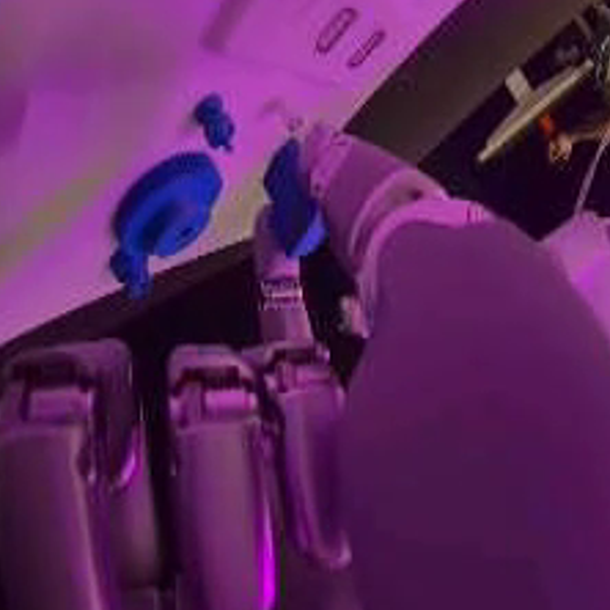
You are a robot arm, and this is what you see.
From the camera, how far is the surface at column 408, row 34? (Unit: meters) I'd say 0.208 meters.
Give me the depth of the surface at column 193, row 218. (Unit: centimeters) Its depth is about 19.7 centimeters.
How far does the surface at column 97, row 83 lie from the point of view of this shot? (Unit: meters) It's 0.105 meters away.
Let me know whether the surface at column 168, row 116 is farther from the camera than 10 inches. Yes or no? No
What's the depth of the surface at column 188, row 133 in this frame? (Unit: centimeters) Roughly 16.5 centimeters from the viewpoint.
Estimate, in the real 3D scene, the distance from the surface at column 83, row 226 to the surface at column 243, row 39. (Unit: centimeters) About 10.1 centimeters apart.
